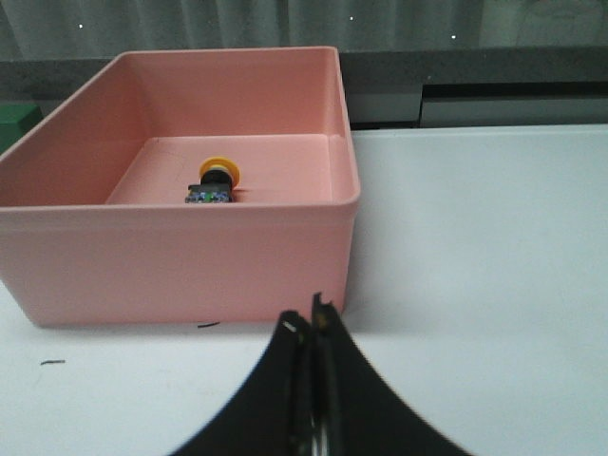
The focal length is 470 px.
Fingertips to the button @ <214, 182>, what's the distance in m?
From the fingertips, the distance to the button @ <214, 182> comes to 0.324 m.
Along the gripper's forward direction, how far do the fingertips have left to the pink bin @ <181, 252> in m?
Along where the gripper points, the separation between its tips and the pink bin @ <181, 252> is 0.159 m.
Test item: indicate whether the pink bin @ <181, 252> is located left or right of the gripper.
The pink bin @ <181, 252> lies to the gripper's left.
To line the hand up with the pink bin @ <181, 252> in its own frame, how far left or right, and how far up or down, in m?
To center the pink bin @ <181, 252> on the tool axis, the gripper moves 0.076 m left and 0.048 m down.
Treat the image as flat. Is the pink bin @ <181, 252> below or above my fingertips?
In the image, the pink bin @ <181, 252> is above the fingertips.
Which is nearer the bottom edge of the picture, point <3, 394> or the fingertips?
Point <3, 394> is closer to the bottom edge than the fingertips.
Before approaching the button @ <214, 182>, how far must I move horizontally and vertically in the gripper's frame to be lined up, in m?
To line the gripper up with the button @ <214, 182> in its own frame, it should move 0.084 m left and 0.049 m down.
